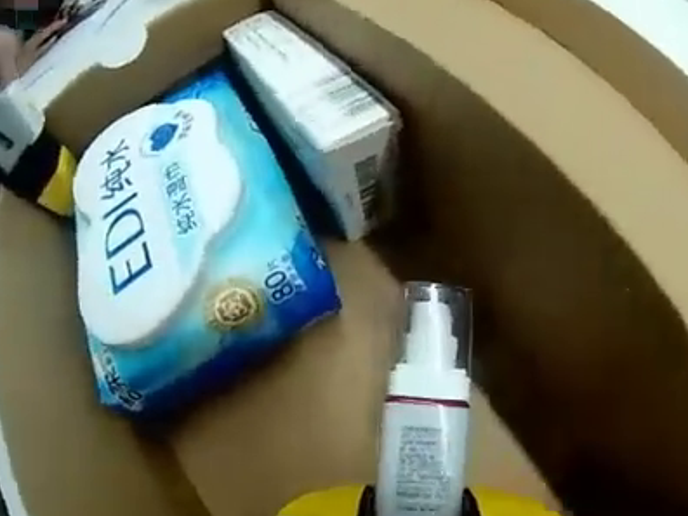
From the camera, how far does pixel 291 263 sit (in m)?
0.11

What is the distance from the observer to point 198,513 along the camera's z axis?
0.376ft

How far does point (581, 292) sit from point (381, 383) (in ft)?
0.28

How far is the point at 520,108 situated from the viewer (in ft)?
0.25

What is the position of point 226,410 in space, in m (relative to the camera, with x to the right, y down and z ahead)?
(-0.051, 0.060, 0.137)

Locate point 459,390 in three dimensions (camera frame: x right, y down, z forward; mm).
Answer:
(31, 36, 92)

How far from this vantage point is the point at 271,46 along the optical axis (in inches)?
5.33

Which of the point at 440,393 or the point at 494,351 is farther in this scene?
the point at 494,351

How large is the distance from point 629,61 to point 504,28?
7.7 centimetres

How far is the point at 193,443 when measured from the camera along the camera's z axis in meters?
0.13

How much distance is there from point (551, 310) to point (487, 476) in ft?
0.24

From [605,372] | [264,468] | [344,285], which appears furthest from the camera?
[344,285]

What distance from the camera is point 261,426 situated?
0.436 feet

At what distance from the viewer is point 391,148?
0.384 feet

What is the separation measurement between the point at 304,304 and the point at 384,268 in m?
0.05

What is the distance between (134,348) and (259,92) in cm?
11.1

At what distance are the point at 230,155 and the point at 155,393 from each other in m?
0.09

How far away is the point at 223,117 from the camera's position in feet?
0.43

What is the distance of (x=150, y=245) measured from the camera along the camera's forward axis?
10.7 centimetres

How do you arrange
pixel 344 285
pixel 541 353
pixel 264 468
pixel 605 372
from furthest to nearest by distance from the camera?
1. pixel 344 285
2. pixel 264 468
3. pixel 541 353
4. pixel 605 372

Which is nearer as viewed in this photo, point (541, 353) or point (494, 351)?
point (541, 353)

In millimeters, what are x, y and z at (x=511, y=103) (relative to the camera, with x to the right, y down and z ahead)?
(37, -39, 75)

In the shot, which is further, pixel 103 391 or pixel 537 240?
pixel 103 391
